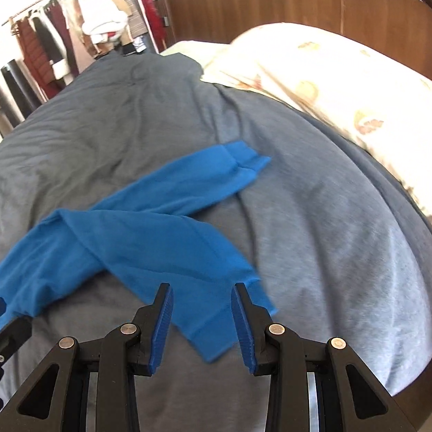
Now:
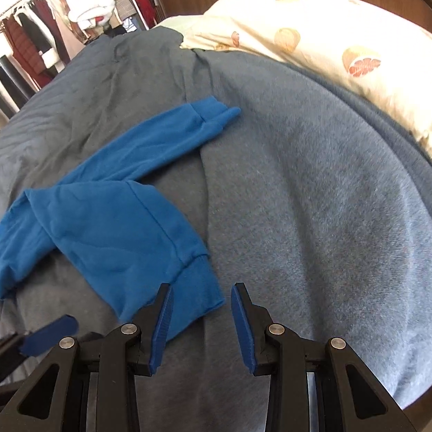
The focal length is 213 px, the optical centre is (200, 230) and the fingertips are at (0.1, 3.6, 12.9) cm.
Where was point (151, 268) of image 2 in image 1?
[215, 290]
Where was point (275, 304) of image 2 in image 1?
[305, 313]
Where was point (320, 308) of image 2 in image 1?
[335, 313]
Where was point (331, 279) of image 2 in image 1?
[341, 293]
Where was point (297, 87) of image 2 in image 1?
[319, 146]
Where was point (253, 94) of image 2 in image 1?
[282, 147]
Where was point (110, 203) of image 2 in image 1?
[167, 234]
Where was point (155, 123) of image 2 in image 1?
[193, 160]
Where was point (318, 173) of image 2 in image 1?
[334, 221]
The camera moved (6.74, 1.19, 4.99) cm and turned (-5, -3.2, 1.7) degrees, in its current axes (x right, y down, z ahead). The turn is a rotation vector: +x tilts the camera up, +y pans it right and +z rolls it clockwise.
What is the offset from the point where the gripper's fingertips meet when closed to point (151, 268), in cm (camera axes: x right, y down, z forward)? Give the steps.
Same point in image 1: (215, 290)
Lens distortion: small
Corrected for the turn = (215, 290) rotated by (5, 3.2, -1.7) degrees = (228, 270)
Shift in x = 228 − 151 = 77 px
Pixels from centre = 228 − 200 = 28 px
Depth = (focal length × move right − pixels from centre × move ahead) / shift = (213 × 6.74 − 28 × 4.99) / 77 = (1435.62 − 139.72) / 77 = 1295.9 / 77 = 16.8 cm
Right of the camera = (x − centre x) × depth / focal length = (151 − 200) × 16.8 / 213 = -3.9 cm
Down from the camera = (y − centre y) × depth / focal length = (268 − 230) × 16.8 / 213 = 3.0 cm
Offset = (right, down, depth) − fingertips = (-3.9, 3.0, 16.8) − (0.1, 3.6, 12.9) = (-4.0, -0.6, 3.9) cm
Between the fingers? no
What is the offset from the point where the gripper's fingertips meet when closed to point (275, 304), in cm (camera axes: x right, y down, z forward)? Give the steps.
Same point in image 1: (305, 313)
Lens distortion: too large to triangulate
Estimated depth ≈ 13.0 cm
Right of the camera ≈ 5.0 cm
Down from the camera ≈ 5.0 cm
Offset = (right, down, depth) − fingertips = (5.0, 5.0, 13.0) − (0.1, 3.6, 12.9) = (4.9, 1.4, 0.1) cm
Between the fingers? maybe
